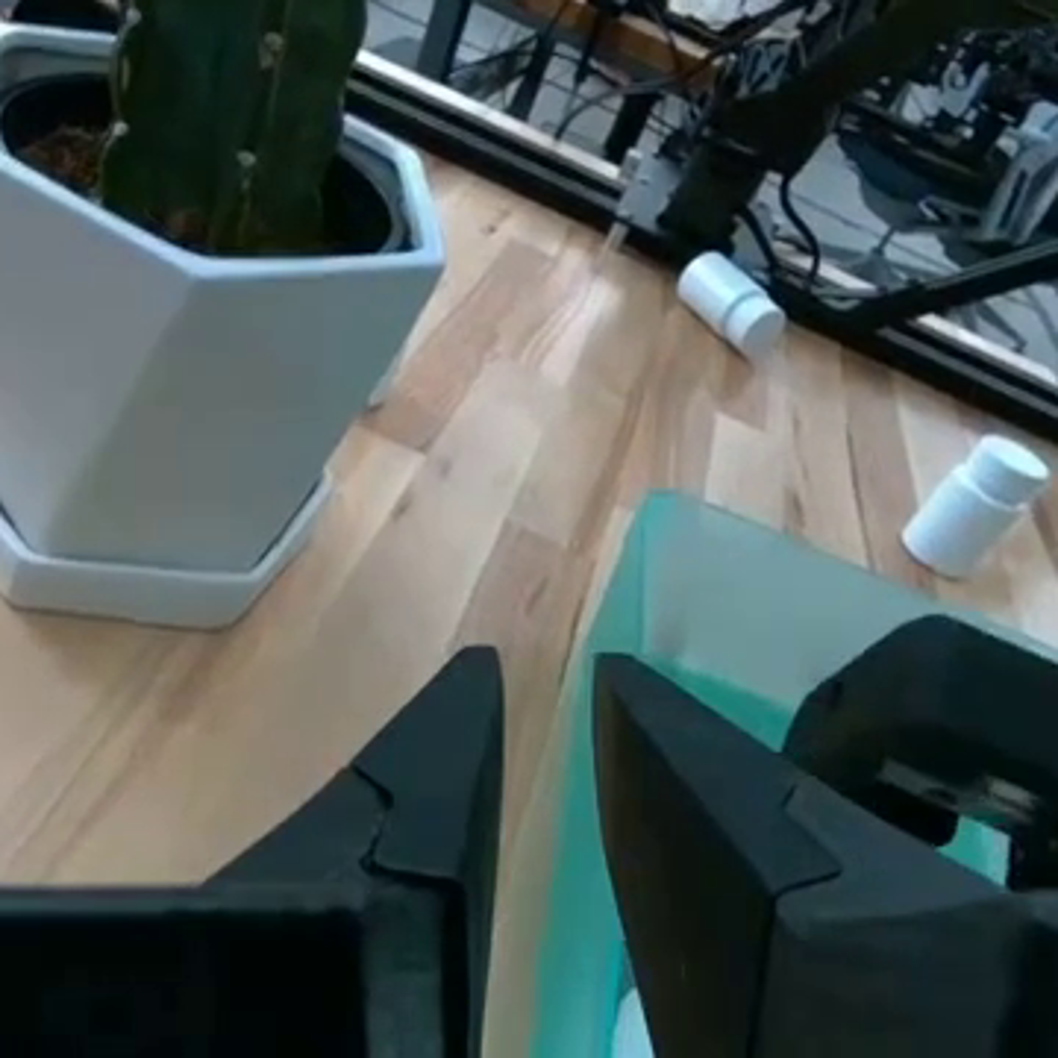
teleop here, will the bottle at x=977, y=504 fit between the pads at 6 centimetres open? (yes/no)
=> yes
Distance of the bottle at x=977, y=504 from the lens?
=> 19 inches
